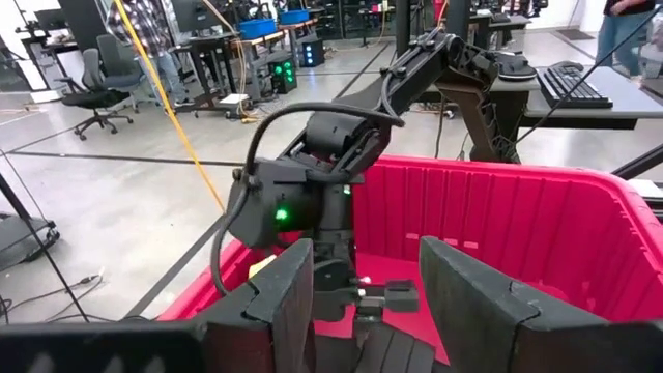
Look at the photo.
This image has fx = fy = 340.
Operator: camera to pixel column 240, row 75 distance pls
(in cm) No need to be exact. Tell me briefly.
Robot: In this image, the depth of pixel column 240, row 75 is roughly 475 cm.
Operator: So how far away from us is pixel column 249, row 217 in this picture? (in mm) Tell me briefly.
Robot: From the lens, pixel column 249, row 217 is about 281 mm away.
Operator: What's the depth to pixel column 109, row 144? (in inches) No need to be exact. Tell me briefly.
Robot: Pixel column 109, row 144 appears at a camera distance of 154 in.
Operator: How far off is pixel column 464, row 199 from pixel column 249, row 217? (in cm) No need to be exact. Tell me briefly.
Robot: The straight-line distance between pixel column 249, row 217 and pixel column 464, row 199 is 35 cm.
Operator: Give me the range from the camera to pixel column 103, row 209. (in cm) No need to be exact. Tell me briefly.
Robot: The depth of pixel column 103, row 209 is 264 cm.
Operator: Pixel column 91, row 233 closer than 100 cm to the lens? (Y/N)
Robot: N
